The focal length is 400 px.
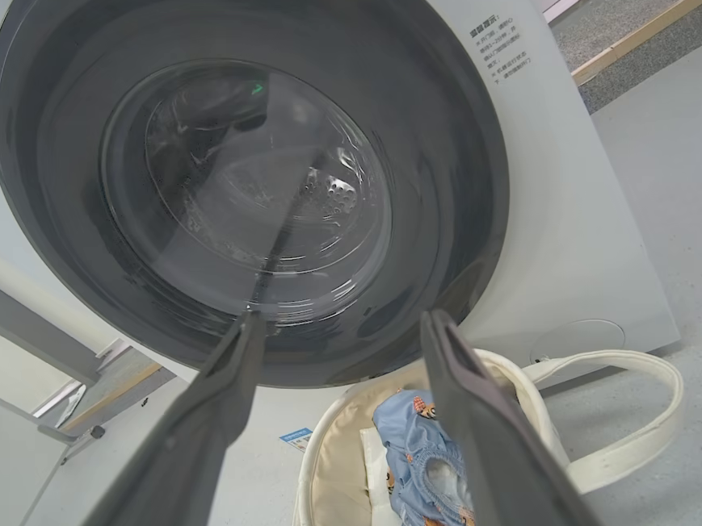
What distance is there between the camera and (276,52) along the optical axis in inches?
12.09

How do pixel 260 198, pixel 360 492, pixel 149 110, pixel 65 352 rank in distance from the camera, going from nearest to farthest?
pixel 149 110 → pixel 260 198 → pixel 360 492 → pixel 65 352

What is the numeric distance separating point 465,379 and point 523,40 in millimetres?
317

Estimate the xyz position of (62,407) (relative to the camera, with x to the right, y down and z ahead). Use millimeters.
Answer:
(-1545, 774, 2057)

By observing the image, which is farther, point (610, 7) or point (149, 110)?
point (610, 7)

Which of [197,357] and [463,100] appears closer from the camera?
[463,100]

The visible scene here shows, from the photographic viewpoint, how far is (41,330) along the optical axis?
1.85 meters

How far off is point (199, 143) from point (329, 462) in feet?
1.42

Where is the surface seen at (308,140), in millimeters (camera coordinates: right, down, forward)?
(-42, -121, 393)

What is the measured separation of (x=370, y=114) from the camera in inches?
12.75

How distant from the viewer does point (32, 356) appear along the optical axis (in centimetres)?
190.6

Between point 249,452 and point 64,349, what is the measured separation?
58.51 inches

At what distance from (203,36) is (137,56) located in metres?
0.07

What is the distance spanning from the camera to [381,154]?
35.0 centimetres

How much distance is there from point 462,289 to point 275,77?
264mm

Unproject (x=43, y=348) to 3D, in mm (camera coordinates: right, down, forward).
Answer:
(-1465, 407, 1829)

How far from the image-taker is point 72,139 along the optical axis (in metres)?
0.37

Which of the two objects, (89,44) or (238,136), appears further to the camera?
(238,136)

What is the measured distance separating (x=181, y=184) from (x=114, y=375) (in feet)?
6.05

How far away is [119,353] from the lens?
1.99 m

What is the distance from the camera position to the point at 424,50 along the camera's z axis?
0.27 meters

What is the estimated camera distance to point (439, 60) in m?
0.28

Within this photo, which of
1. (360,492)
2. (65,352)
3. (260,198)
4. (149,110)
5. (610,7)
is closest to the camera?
(149,110)
